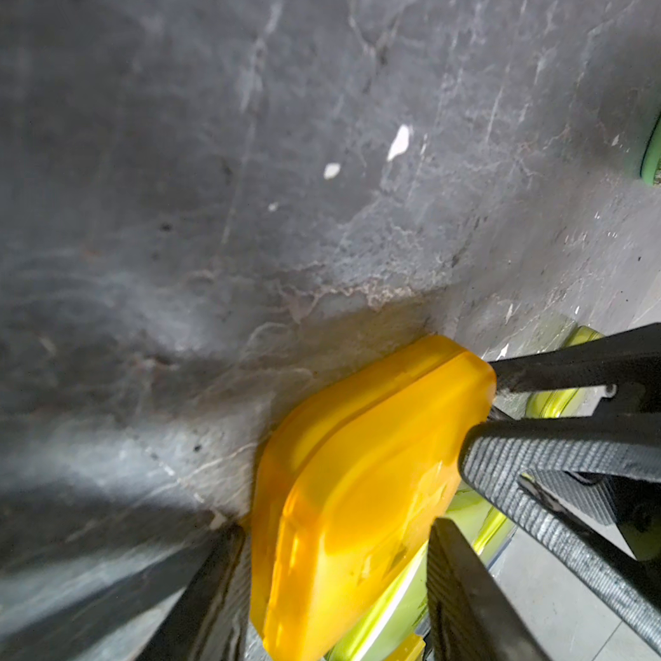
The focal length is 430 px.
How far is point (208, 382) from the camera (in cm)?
6.7
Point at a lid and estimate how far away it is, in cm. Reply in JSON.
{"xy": [358, 480], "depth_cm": 8.0}
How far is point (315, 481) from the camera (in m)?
0.08
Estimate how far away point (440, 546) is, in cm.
8.9
